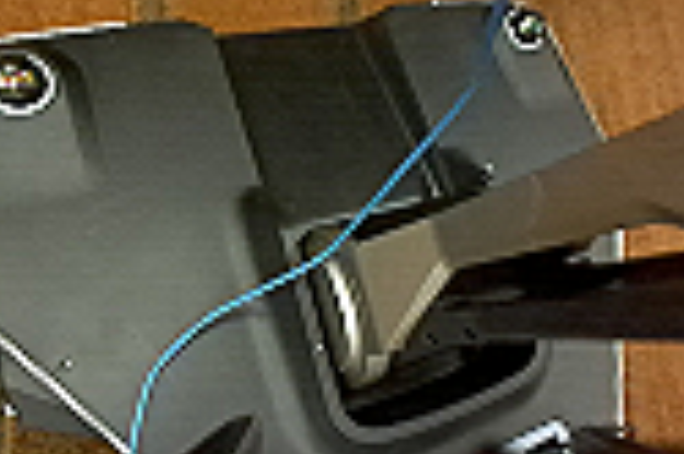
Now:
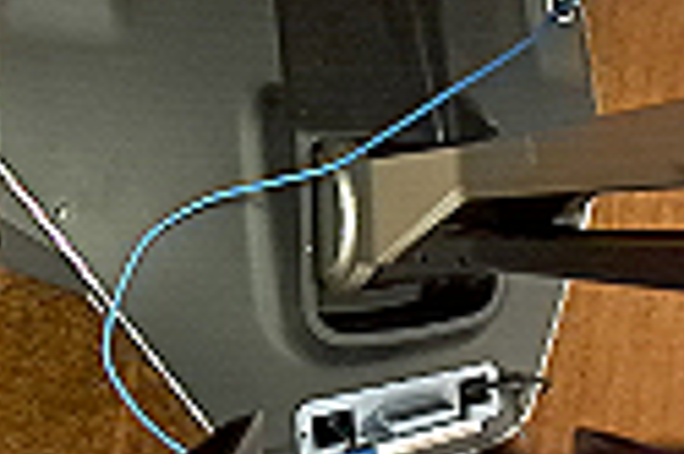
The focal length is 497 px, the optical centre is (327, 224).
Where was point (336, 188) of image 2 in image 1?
[329, 279]
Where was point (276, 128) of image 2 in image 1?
[261, 231]
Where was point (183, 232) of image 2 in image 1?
[188, 358]
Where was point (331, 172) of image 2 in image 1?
[319, 264]
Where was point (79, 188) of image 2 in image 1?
[78, 340]
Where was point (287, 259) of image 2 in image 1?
[299, 361]
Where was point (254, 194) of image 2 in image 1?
[252, 301]
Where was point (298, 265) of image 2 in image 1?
[312, 365]
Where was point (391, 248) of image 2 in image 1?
[395, 335]
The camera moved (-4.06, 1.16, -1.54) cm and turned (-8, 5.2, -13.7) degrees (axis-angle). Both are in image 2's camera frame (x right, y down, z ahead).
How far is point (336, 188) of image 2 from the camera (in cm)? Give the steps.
In image 1: (329, 279)
Lens distortion: small
With the camera's turn undone = (329, 279) rotated by (8, -5.2, 13.7) degrees = (279, 204)
Disparity in x = 279 - 336 = -57 px
Pixels from centre = 279 - 327 = -48 px
Depth = (focal length * move right - pixels from centre * move ahead) / disparity = (497 * (-4.06) - (-48) * (-1.54)) / (-57) = (-2017.82 - 73.92) / (-57) = -2091.74 / (-57) = 36.7 cm
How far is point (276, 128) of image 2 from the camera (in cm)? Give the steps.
In image 1: (261, 231)
Lens distortion: small
With the camera's turn undone = (261, 231) rotated by (8, -5.2, 13.7) degrees = (222, 140)
Disparity in x = 222 - 276 = -54 px
Pixels from centre = 222 - 327 = -105 px
Depth = (focal length * move right - pixels from centre * move ahead) / disparity = (497 * (-4.06) - (-105) * (-1.54)) / (-54) = (-2017.82 - 161.7) / (-54) = -2179.52 / (-54) = 40.4 cm
